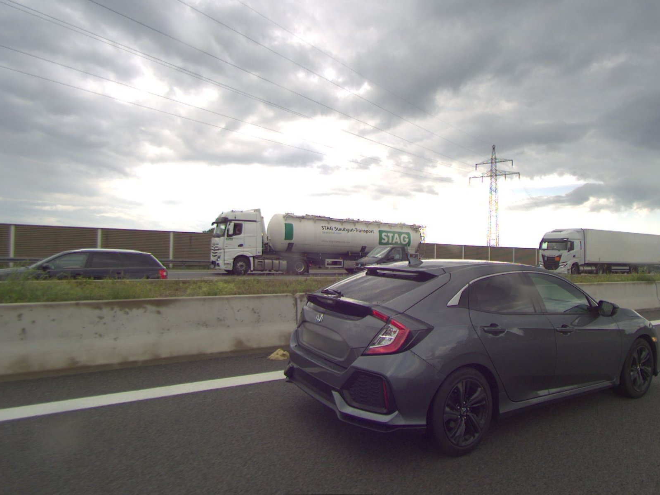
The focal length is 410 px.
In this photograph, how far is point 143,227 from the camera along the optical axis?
31668mm

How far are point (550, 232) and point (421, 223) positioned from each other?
12.5 m

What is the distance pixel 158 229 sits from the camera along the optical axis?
3224 centimetres

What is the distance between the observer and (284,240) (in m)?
26.5

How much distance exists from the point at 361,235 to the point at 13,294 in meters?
24.2

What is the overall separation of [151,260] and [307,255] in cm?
1471

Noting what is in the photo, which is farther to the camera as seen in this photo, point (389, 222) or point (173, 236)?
point (173, 236)

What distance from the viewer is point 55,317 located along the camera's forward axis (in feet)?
16.2

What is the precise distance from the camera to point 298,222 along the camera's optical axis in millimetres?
26328

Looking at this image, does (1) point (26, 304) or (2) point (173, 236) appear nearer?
(1) point (26, 304)

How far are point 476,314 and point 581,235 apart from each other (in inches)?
1474

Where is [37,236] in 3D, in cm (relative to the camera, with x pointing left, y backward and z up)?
(1998, -2814, 70)

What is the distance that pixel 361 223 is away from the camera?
95.0ft

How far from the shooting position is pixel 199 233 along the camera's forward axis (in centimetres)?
3399

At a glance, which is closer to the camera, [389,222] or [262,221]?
[262,221]

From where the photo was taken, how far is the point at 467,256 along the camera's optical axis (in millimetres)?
51966

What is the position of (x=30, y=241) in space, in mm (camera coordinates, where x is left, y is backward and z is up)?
(20324, -27941, 393)

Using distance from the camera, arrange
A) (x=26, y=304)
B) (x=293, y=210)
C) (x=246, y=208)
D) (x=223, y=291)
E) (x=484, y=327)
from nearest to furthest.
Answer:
(x=223, y=291) < (x=484, y=327) < (x=26, y=304) < (x=246, y=208) < (x=293, y=210)

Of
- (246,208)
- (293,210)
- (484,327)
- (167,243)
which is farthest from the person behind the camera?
(167,243)

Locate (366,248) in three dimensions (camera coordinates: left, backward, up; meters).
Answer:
(-2.67, -29.32, -0.08)

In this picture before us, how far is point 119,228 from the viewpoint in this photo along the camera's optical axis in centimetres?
3087

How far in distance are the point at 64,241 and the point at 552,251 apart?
1503 inches

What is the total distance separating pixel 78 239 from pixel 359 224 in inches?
792
